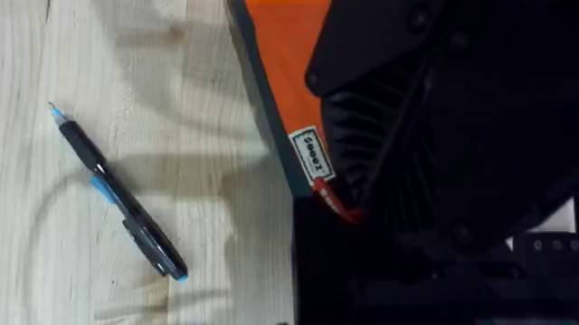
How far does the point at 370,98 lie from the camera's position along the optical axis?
0.145 meters

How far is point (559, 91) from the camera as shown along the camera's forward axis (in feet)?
0.258

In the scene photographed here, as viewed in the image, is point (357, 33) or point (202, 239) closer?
point (357, 33)

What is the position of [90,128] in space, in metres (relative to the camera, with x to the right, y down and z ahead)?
(-0.135, -0.026, 0.227)

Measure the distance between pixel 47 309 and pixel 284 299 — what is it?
15.5 centimetres

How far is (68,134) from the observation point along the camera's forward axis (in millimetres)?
215

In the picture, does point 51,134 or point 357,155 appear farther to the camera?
point 51,134

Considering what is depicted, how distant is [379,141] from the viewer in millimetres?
149

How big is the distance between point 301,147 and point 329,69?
5.3cm

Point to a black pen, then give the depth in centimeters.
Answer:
[118, 191], 22.0 centimeters

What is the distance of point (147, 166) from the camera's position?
0.763ft

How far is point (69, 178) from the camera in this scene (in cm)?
22.1

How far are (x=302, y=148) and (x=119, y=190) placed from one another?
129 millimetres

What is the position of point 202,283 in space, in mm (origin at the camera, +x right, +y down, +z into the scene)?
(-59, 82, 232)

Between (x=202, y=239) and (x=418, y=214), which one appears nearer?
(x=418, y=214)

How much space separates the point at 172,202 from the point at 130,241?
1.46 inches

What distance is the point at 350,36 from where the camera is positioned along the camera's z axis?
133 millimetres

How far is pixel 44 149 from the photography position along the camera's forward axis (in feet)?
0.721
